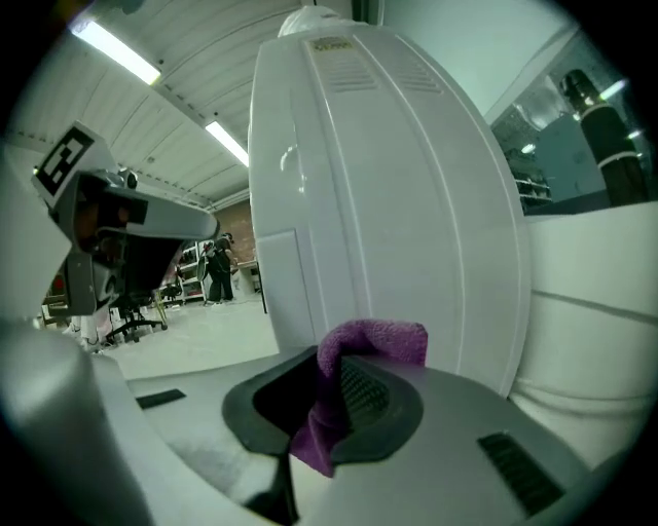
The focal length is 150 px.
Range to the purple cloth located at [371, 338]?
3.5 inches.

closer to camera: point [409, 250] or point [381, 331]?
Point [381, 331].

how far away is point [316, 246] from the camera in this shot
4.9 inches.

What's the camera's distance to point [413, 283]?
4.7 inches.

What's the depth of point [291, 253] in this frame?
4.9 inches.

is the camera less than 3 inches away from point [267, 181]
No.

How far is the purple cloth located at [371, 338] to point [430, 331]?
3.3 inches.

